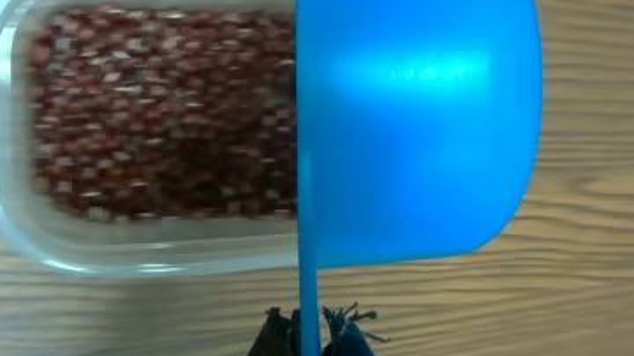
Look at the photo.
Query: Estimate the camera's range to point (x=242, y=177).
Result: 25 centimeters
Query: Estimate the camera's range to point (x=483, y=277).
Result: 35 centimeters
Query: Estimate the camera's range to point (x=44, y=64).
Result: 22 centimeters
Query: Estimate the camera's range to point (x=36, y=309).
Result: 26 centimeters
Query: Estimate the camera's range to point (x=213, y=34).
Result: 24 centimeters
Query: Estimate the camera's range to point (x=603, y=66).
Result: 36 centimeters
